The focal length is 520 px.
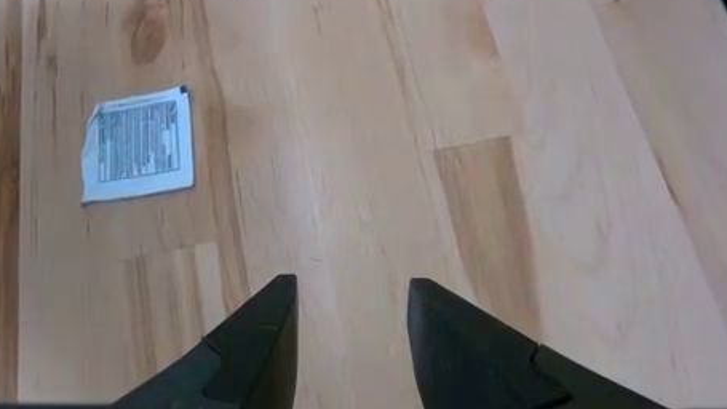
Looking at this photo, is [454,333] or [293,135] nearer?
[454,333]

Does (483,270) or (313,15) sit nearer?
(483,270)

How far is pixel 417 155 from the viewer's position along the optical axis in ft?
0.713

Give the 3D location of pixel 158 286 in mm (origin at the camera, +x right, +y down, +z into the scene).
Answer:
(-83, 33, 203)

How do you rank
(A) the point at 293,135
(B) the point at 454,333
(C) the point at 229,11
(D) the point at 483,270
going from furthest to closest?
(C) the point at 229,11 → (A) the point at 293,135 → (D) the point at 483,270 → (B) the point at 454,333

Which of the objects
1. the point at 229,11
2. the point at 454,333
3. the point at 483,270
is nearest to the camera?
the point at 454,333

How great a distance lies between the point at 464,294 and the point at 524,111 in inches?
3.22

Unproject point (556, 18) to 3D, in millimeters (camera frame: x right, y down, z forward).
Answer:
(84, -81, 236)

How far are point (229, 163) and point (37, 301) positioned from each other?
99mm

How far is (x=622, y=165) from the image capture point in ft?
0.699

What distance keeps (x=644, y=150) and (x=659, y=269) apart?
0.047 meters

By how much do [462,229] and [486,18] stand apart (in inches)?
3.90

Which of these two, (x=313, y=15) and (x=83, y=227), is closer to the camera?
(x=83, y=227)

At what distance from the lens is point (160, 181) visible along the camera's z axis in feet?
0.714

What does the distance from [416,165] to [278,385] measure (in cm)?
14.9

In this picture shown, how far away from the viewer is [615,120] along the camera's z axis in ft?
0.720

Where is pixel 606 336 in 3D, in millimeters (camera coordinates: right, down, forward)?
(86, 47, 192)

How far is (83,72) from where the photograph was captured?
0.238 metres

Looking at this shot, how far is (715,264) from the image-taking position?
0.200m

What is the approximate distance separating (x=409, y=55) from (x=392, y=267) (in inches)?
3.78

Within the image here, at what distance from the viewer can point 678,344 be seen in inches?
7.51

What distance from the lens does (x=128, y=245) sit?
20.9cm

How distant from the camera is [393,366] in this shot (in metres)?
0.190
